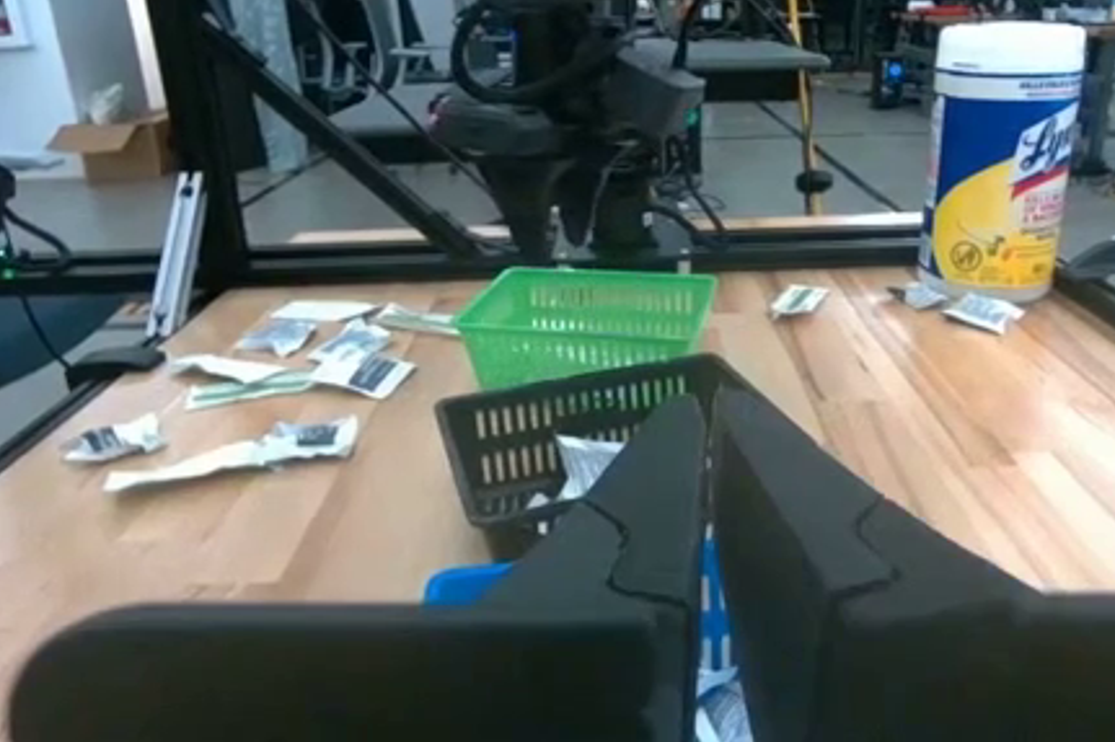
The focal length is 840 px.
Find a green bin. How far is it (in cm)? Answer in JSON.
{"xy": [593, 339], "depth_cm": 50.2}
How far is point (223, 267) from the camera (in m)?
0.76
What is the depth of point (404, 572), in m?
0.37
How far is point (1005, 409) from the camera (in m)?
0.51
